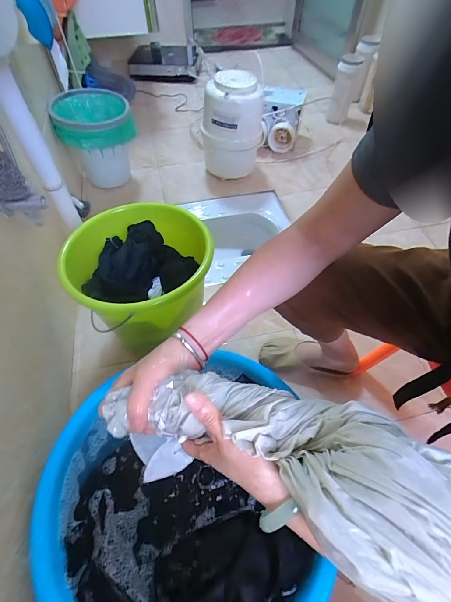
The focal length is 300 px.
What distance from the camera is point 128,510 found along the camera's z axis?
514mm

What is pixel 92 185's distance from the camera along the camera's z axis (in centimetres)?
120.1

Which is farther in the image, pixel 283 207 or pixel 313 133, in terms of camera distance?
pixel 313 133

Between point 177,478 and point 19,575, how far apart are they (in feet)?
0.87

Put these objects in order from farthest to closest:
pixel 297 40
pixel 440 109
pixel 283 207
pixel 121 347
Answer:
1. pixel 297 40
2. pixel 283 207
3. pixel 121 347
4. pixel 440 109

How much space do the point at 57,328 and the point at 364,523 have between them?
751 millimetres

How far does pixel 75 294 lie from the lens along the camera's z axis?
562 millimetres

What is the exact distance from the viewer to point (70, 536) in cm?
49.4

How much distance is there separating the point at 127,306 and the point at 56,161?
32.45 inches

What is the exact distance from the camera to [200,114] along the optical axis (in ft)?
5.16

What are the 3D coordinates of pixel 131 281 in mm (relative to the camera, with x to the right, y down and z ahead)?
(-200, -41, 642)

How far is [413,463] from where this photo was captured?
207mm

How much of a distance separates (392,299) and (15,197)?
2.326ft

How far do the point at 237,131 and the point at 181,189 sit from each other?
36.9cm

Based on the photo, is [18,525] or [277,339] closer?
[18,525]

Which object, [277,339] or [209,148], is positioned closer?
[277,339]

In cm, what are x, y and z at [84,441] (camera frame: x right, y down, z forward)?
(-26.7, 26.6, 57.1)

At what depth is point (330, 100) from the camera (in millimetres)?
1528

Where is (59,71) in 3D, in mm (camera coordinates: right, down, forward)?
(-488, -674, 886)

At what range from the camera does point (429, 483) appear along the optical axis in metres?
0.20

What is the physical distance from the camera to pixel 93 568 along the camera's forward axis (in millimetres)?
472

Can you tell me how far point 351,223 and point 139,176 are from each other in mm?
1151

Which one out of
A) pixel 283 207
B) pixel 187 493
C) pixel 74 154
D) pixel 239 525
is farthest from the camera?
pixel 283 207
